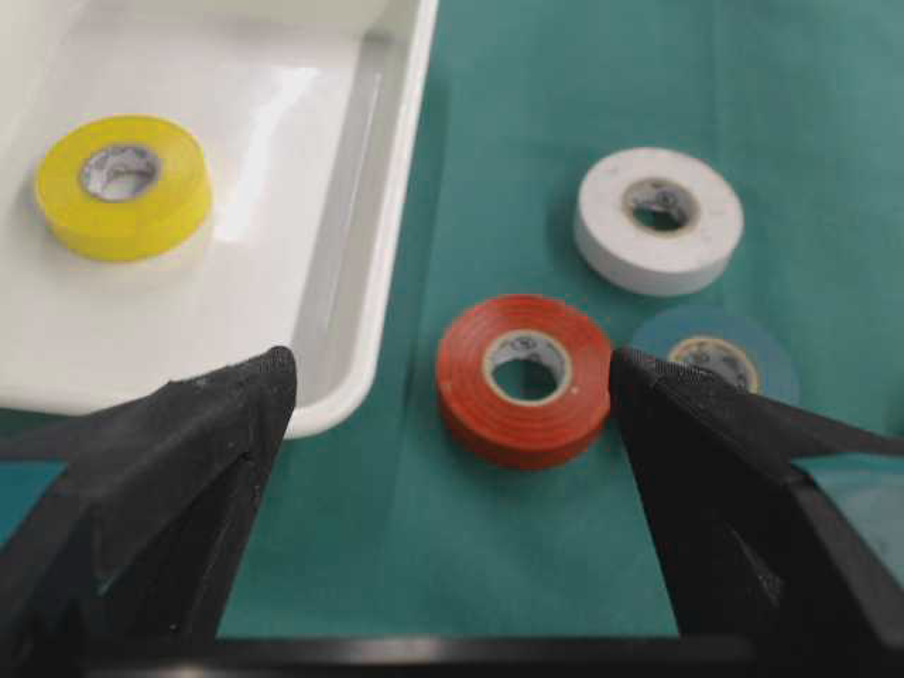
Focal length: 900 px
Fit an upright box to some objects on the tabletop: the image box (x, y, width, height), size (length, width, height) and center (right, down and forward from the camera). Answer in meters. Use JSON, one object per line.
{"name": "white tape roll", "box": [575, 148, 168, 149], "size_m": [0.076, 0.073, 0.019], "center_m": [0.095, -0.053, 0.423]}

